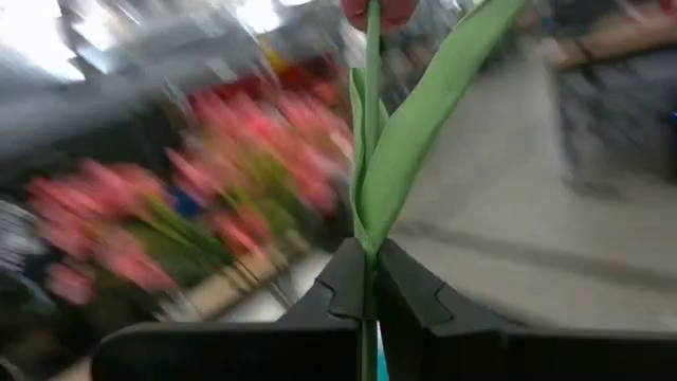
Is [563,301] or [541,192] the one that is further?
[541,192]

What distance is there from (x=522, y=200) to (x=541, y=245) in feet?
1.702

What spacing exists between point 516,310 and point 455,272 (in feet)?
1.323

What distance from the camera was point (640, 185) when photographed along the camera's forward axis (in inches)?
76.82

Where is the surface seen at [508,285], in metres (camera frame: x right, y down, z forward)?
(0.816, 0.452, 1.654)

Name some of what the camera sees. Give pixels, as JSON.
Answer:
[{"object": "green stem", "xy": [371, 159]}]

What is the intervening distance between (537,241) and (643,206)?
0.564 m

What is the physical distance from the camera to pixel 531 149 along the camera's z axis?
9.474ft

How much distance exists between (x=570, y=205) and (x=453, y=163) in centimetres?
129.6

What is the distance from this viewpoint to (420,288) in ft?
0.234

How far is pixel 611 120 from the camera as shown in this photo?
2184mm

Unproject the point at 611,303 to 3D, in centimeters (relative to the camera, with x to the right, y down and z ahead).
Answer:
(109.5, 44.7, 136.5)

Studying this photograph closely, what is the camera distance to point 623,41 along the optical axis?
6.247 feet

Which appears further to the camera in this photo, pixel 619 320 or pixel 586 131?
pixel 586 131

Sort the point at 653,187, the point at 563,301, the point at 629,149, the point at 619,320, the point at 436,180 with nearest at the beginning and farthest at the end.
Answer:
the point at 619,320 → the point at 563,301 → the point at 653,187 → the point at 629,149 → the point at 436,180

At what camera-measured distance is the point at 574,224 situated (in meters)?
1.856

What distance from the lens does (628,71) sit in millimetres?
1994

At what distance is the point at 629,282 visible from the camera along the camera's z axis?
4.668 ft
